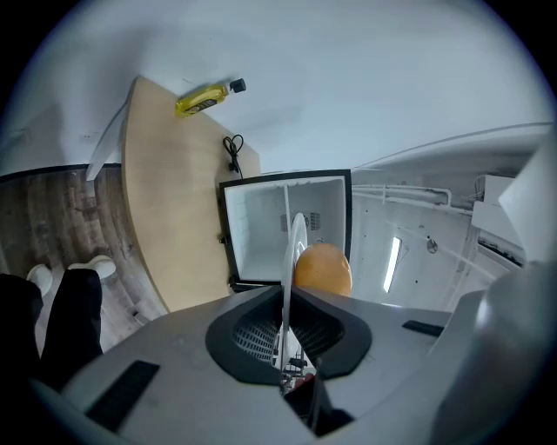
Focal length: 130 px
what depth is pixel (309, 285) at
Use m. Return JSON.
Answer: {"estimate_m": 0.115}
Say whether pixel (188, 160) sits closer to the lens than the food seen at (322, 268) does. Return JSON.
Answer: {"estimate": false}
How do pixel (190, 169) and pixel (381, 125) compare, which is closer to the camera? Return JSON.
Answer: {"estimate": "pixel (190, 169)"}
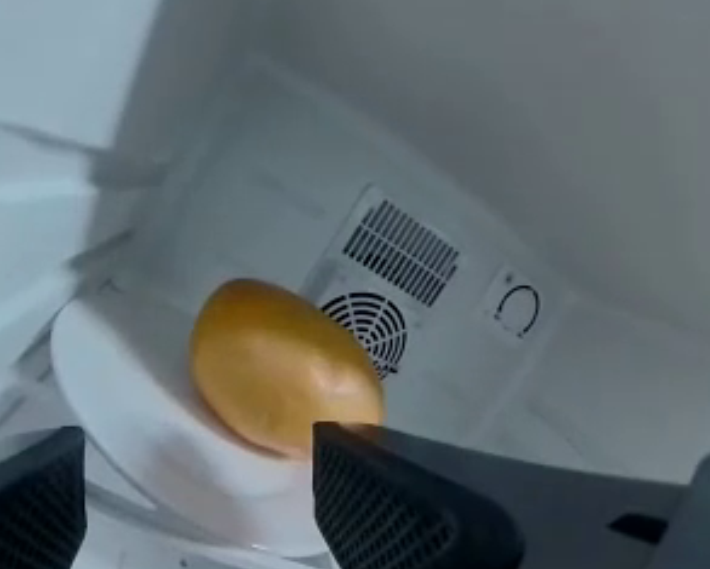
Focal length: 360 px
what depth is pixel (316, 267) at
Use m. Return JSON.
Answer: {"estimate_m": 0.244}
Say whether pixel (204, 282) sits closer to the lens than pixel (367, 255) does. Return JSON.
Answer: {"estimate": true}
How do pixel (522, 313) and pixel (214, 156) compare, which is closer to the camera? Return JSON.
Answer: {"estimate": "pixel (214, 156)"}
